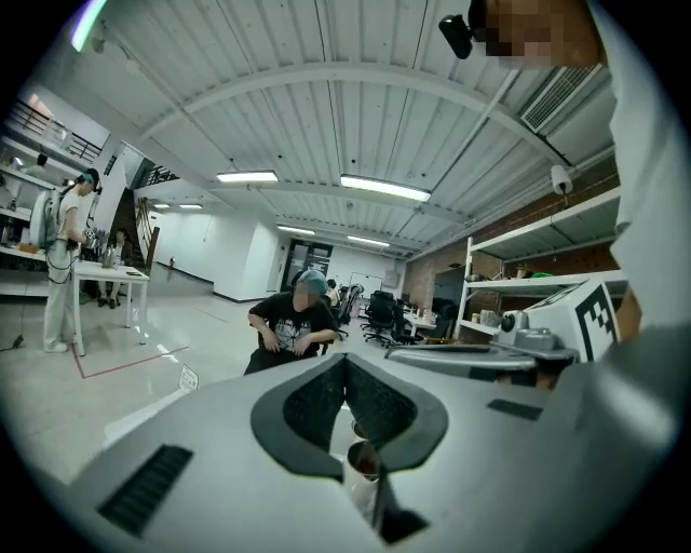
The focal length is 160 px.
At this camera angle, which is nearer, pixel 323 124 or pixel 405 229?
pixel 323 124

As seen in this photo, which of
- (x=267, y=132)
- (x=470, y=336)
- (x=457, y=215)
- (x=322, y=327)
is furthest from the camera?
(x=457, y=215)

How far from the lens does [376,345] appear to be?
3.338 metres

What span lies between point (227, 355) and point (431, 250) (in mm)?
4683

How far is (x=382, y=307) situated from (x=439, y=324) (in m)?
2.091

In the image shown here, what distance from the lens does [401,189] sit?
1893 mm

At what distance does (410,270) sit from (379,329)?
2288 mm

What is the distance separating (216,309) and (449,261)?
5184 millimetres

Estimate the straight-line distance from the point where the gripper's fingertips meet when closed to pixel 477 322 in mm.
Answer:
1915

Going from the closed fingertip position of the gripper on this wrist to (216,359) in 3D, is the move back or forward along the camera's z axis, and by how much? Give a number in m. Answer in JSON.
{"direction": "forward", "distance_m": 1.362}

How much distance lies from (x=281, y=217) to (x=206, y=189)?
2.288 metres

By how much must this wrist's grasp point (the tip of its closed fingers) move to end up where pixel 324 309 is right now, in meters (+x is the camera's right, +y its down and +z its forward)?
(-0.147, 0.202, 1.100)

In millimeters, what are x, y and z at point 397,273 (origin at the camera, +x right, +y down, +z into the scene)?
(1743, -61, 5002)

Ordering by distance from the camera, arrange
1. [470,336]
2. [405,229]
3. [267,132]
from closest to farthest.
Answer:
[267,132] < [470,336] < [405,229]

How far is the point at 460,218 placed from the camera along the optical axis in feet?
8.446

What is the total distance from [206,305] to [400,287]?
530.4cm

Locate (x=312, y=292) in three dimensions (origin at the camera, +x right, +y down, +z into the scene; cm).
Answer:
(-19.8, 10.8, 105.2)

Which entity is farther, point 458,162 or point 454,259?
point 454,259

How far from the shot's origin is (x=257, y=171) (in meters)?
2.002

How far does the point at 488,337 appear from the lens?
5.272 ft

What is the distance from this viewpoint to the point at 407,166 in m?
1.908

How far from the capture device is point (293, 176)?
2658mm

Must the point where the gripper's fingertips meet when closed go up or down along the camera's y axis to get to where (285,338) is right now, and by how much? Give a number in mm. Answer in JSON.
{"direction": "down", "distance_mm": 404}

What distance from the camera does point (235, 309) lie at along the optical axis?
139.47 inches

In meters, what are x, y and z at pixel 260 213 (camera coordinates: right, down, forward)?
(-2.322, -1.772, 4.170)

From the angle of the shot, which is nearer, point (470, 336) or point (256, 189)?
point (470, 336)

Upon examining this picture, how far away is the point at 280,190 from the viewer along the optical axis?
9.354ft
